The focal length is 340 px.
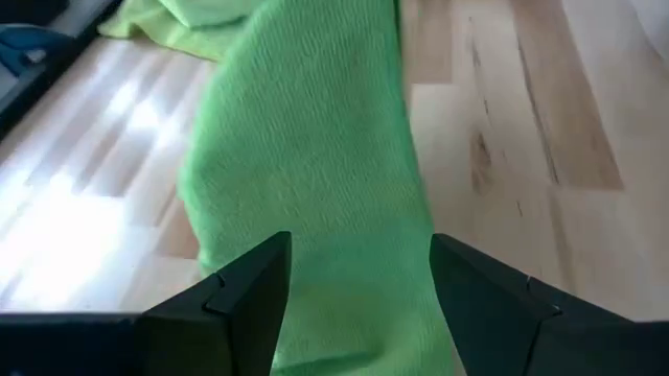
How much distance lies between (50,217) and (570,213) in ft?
1.14

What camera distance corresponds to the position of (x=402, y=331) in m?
0.16

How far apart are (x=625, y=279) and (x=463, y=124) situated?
12.1cm

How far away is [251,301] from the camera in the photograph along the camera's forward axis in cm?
6.7

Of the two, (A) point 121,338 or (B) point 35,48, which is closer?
(A) point 121,338

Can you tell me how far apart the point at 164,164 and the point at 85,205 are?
0.214 feet

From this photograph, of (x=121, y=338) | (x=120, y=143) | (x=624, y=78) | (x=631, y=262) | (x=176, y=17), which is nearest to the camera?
(x=121, y=338)

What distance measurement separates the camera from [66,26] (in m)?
0.40

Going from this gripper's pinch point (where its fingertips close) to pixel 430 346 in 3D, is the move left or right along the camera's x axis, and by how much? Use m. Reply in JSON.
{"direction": "right", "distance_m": 0.032}

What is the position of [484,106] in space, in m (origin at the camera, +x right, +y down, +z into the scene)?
(0.101, -0.058, 0.231)

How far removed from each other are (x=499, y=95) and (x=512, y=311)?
0.20 metres

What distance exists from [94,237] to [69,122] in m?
0.15

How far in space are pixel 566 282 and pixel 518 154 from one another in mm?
80

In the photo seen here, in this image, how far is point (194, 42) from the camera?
1.131 ft

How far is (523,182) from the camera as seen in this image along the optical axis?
7.70 inches

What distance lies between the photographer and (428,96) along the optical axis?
245 millimetres

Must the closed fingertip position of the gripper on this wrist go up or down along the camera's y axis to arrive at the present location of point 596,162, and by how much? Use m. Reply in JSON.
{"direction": "up", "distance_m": 0.036}

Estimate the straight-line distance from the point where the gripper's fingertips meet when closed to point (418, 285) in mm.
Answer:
63

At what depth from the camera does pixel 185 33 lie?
0.36 meters

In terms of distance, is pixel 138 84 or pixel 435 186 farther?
pixel 138 84

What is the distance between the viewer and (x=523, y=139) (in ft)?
0.69

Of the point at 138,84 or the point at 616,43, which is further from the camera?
the point at 138,84

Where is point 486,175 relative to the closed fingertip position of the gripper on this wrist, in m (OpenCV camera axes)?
(0.079, -0.028, 0.092)

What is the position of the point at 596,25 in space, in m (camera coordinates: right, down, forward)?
(0.197, -0.126, 0.255)

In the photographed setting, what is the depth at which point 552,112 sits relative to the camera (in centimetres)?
21.8

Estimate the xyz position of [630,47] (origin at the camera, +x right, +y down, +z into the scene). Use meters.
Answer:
(0.206, -0.101, 0.236)

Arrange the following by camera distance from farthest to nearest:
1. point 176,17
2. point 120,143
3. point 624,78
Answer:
point 176,17 > point 120,143 > point 624,78
